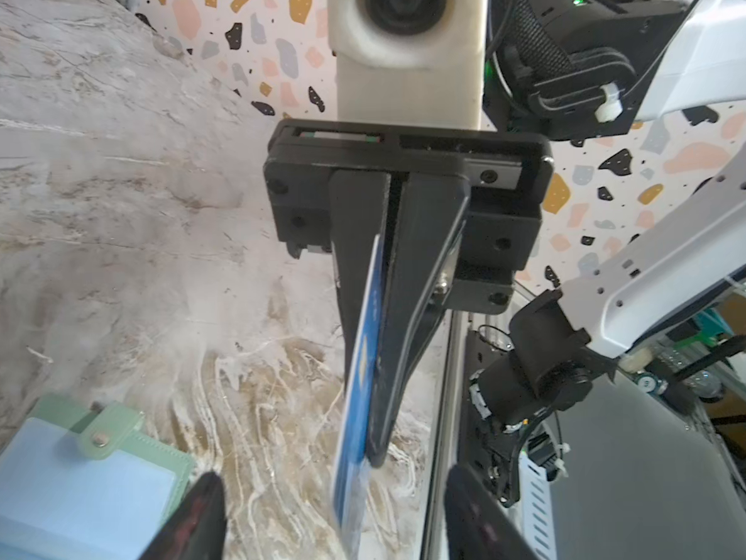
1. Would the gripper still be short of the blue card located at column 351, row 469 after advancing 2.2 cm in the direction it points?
no
